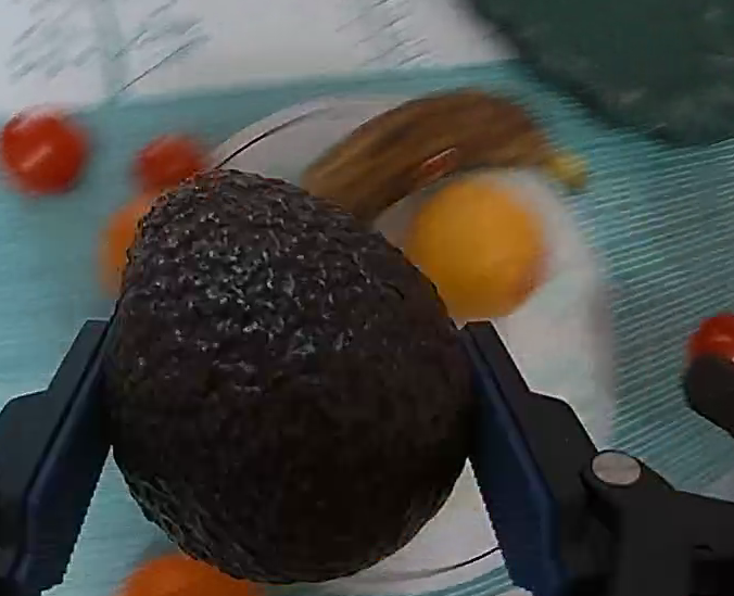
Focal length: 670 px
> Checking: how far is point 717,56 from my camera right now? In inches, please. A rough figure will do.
14 in from the camera.
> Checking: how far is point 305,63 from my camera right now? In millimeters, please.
Maybe 285 mm.
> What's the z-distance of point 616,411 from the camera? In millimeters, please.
Point 616,411 sits about 280 mm away.
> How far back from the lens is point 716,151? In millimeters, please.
It's 347 mm away.
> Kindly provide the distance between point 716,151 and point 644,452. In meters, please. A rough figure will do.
0.18 m
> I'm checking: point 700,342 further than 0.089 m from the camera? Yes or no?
yes
